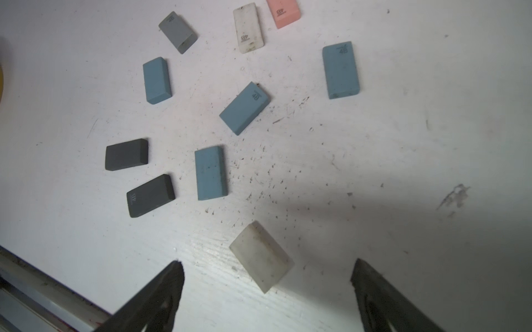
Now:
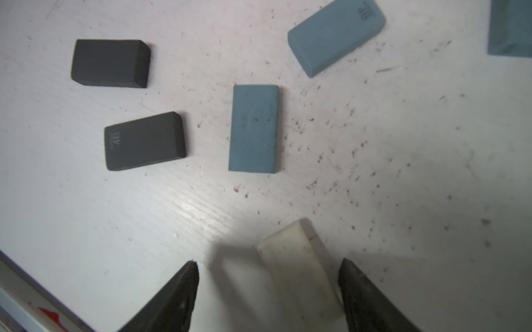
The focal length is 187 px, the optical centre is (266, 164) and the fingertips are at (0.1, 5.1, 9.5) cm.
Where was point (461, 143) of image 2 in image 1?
[326, 152]
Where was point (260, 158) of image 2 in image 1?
[214, 188]
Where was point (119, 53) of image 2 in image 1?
[130, 148]
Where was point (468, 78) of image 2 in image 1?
[322, 114]
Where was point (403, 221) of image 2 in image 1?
[304, 205]
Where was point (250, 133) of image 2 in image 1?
[207, 176]
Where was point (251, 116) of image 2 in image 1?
[205, 166]
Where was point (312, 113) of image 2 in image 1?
[242, 155]
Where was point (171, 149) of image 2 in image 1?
[165, 196]
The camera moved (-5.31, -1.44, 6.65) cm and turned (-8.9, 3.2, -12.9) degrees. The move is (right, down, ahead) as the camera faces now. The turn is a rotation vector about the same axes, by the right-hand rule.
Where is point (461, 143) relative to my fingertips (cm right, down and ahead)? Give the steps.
Match in image 1: (326, 152)
Lens distortion: small
With the camera's turn undone = (326, 152) rotated by (8.9, -3.2, 12.9) degrees = (320, 136)
Shift in x = 320 - 461 = -141 px
Pixels from centre = 320 - 266 = 54 px
Depth = (focal length * move right - pixels from centre * move ahead) / shift = (187 * (-5.31) - 54 * 6.65) / (-141) = (-992.97 - 359.1) / (-141) = -1352.07 / (-141) = 9.6 cm
Right of the camera = (x - centre x) * depth / focal length = (461 - 266) * 9.6 / 187 = 10.0 cm
Down from the camera = (y - centre y) * depth / focal length = (143 - 164) * 9.6 / 187 = -1.1 cm
Offset = (right, down, depth) - fingertips = (10.0, -1.1, 9.6) - (0.1, 5.1, 9.5) = (9.9, -6.2, 0.1) cm
If I closed now, would that point be between the fingertips? no
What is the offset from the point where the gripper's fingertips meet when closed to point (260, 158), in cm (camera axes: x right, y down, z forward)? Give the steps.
Match in image 1: (214, 188)
Lens distortion: small
With the camera's turn undone = (214, 188) rotated by (8.9, -3.2, 12.9) degrees = (202, 146)
Shift in x = 202 - 260 = -58 px
Pixels from centre = 202 - 266 = -64 px
Depth = (focal length * move right - pixels from centre * move ahead) / shift = (187 * (-5.31) - (-64) * 6.65) / (-58) = (-992.97 - (-425.6)) / (-58) = -567.37 / (-58) = 9.8 cm
Right of the camera = (x - centre x) * depth / focal length = (260 - 266) * 9.8 / 187 = -0.3 cm
Down from the camera = (y - centre y) * depth / focal length = (158 - 164) * 9.8 / 187 = -0.3 cm
Offset = (right, down, depth) - fingertips = (-0.3, -0.3, 9.8) - (0.1, 5.1, 9.5) = (-0.4, -5.4, 0.3) cm
If I closed now, would that point be between the fingertips? no
